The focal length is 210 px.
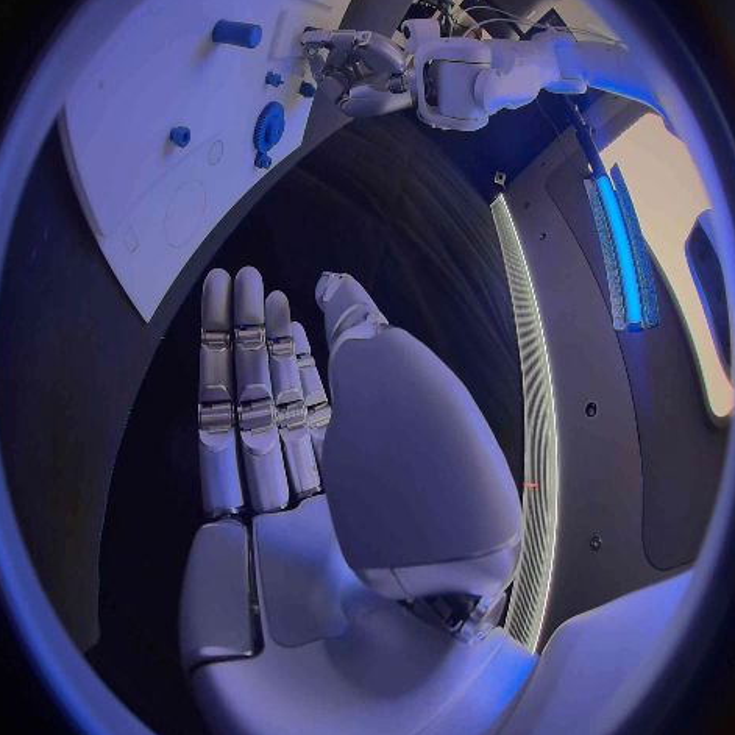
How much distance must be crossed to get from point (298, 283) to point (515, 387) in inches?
54.64

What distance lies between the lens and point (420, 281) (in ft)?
2.94

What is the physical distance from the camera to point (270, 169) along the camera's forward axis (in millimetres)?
279

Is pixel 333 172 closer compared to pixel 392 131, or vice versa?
pixel 333 172

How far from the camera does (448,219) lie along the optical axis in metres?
1.38

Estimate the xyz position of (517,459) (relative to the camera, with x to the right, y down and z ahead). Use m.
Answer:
(0.893, 0.437, 1.025)

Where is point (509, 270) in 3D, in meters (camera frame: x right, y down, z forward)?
(1.498, -0.810, 1.838)

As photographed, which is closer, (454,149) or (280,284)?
(280,284)

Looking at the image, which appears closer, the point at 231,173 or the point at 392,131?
the point at 231,173

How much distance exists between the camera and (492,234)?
205.2 cm

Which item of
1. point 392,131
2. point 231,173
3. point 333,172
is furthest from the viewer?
point 392,131

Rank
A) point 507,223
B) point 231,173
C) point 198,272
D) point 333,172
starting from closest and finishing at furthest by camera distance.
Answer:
point 231,173, point 198,272, point 333,172, point 507,223

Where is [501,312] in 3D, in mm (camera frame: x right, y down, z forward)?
(1028, -333, 1404)

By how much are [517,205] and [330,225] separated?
9.680 ft

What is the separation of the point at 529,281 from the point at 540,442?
47.09 inches

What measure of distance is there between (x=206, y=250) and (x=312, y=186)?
2.166ft

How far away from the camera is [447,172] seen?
195.1 centimetres

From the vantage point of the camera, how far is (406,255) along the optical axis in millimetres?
900

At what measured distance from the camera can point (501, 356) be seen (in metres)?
1.19

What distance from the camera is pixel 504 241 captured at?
2.08m

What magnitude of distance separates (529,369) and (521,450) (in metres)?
0.51

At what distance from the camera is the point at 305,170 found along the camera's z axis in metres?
0.72

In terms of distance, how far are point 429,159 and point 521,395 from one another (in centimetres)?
203.4
